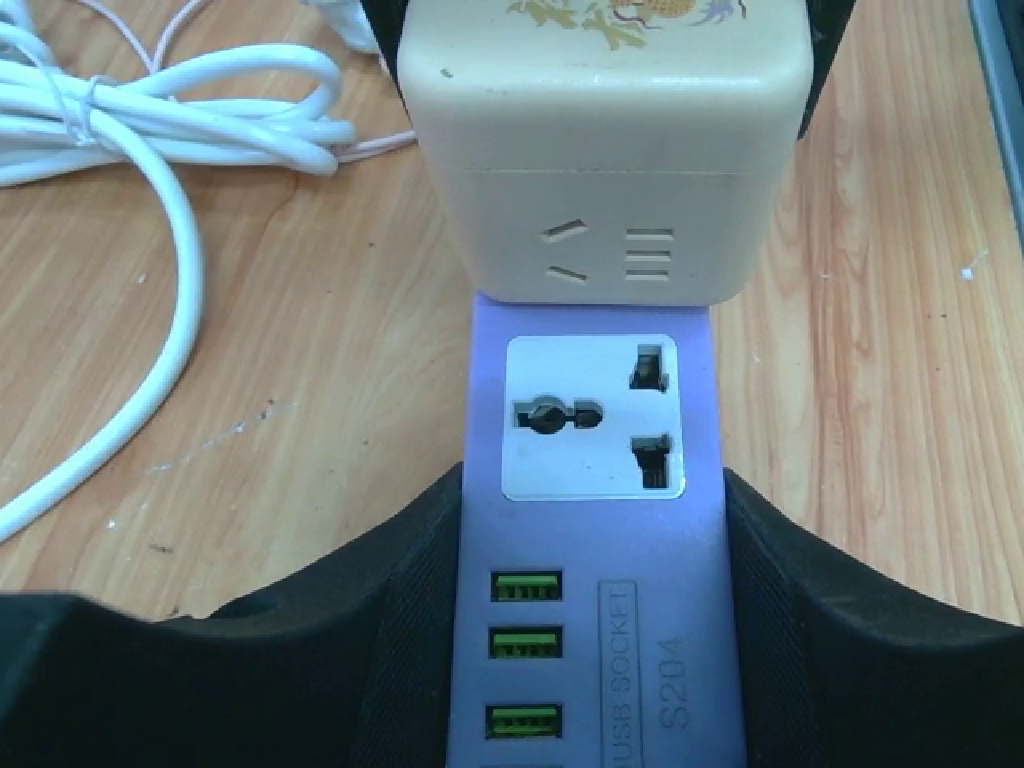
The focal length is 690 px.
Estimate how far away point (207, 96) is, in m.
0.27
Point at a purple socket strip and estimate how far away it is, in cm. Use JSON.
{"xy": [636, 684], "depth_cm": 11.4}
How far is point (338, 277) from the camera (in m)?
0.22
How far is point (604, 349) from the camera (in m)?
0.14
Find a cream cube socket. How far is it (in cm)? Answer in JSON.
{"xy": [608, 111], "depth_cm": 8.7}
